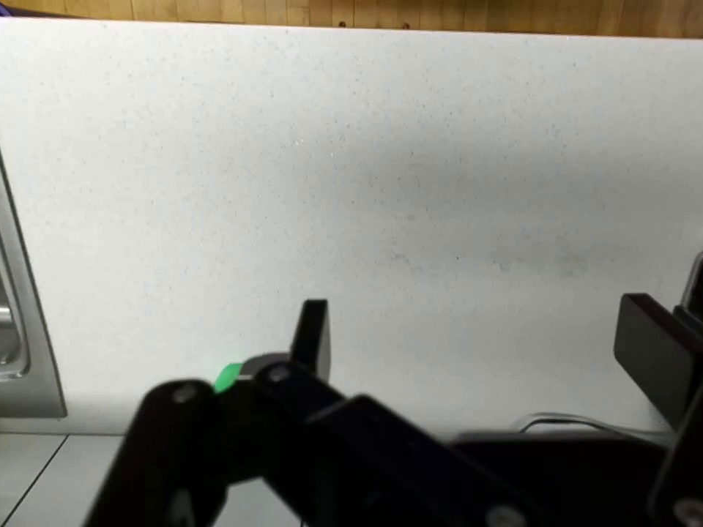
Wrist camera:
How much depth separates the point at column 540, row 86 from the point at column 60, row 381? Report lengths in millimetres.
224 mm
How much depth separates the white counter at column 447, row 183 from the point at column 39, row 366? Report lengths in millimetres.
155 mm
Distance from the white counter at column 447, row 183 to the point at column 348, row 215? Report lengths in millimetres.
139 mm
